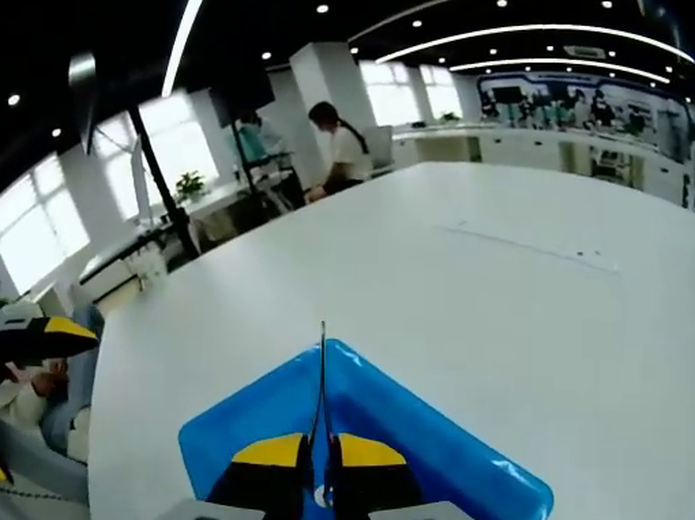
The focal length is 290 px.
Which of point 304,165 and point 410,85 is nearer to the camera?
point 304,165

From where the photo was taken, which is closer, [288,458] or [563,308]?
[288,458]

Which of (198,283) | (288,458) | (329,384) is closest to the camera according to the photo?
(288,458)

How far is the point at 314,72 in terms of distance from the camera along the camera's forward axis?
335.2 cm

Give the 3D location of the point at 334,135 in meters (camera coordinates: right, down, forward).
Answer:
(-0.078, -0.937, 2.015)

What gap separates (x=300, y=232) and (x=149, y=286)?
0.351m

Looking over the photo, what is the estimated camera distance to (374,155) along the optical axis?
2.172 metres

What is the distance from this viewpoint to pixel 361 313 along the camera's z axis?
0.964ft

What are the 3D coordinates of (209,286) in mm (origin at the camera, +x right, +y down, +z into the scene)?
(-239, 42, 457)

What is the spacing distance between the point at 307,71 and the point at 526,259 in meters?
4.179

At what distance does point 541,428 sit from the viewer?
13.3cm

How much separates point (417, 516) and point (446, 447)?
80 millimetres

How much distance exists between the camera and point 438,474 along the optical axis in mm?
121

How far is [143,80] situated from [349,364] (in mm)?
4315

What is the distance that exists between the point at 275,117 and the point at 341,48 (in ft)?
5.080

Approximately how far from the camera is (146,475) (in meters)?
0.140

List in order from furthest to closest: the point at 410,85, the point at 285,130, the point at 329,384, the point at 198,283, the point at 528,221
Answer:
the point at 410,85 → the point at 285,130 → the point at 198,283 → the point at 528,221 → the point at 329,384

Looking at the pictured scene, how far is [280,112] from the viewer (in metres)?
4.151

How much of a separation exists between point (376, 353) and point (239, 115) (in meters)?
1.785

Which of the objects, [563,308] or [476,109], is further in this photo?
[476,109]

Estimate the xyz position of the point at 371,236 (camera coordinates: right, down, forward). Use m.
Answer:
(0.040, -0.040, 0.483)

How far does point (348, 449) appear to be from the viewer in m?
0.080

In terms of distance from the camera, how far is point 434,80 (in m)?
5.459
